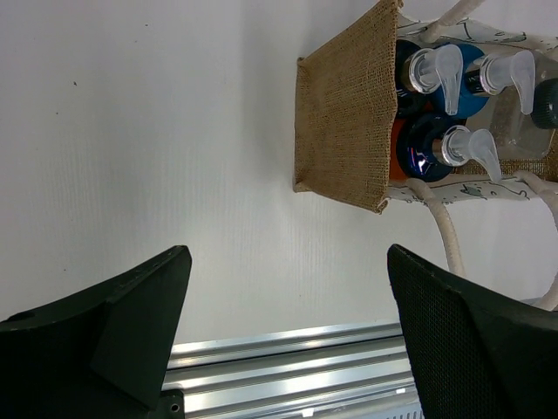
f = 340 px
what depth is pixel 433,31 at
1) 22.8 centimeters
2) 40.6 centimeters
1
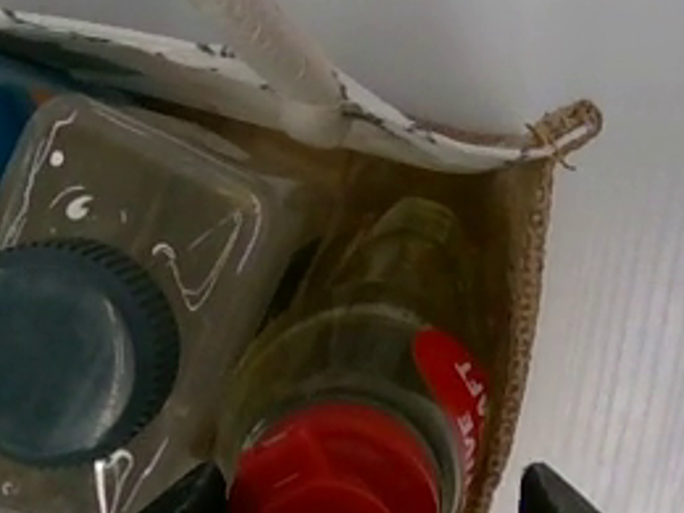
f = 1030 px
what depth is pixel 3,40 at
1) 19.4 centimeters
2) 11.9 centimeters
1
